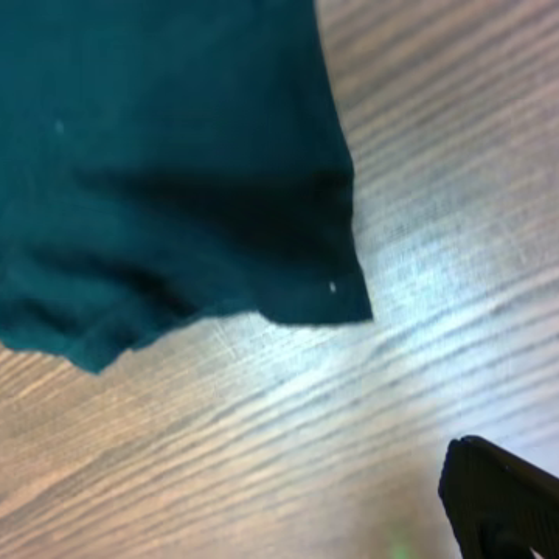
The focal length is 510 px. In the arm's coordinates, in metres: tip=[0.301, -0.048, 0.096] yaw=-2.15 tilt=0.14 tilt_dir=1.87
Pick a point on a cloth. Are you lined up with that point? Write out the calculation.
Cloth: pixel (42, 176)
Spot straight below the gripper: (236, 227)
Offset right in the image ≈ -0.072 m
Offset up in the image ≈ 0.016 m
Image right, in the arm's axes = (cos(yaw), sin(yaw)) = (cos(-2.15), sin(-2.15)) = (-0.547, -0.837)
Image up, in the arm's axes = (-sin(yaw), cos(yaw)) = (0.837, -0.547)
Move = offset right · image right + offset up · image up = -0.072 · (-0.547, -0.837) + 0.016 · (0.837, -0.547) = (0.053, 0.052) m
Goal = tip + move = (0.301, -0.048) + (0.053, 0.052) = (0.354, 0.004) m
Distance to move = √(0.053² + 0.052²) = 0.074 m
Lined up (within 0.02 m)? 0.074 ≥ 0.02, so no
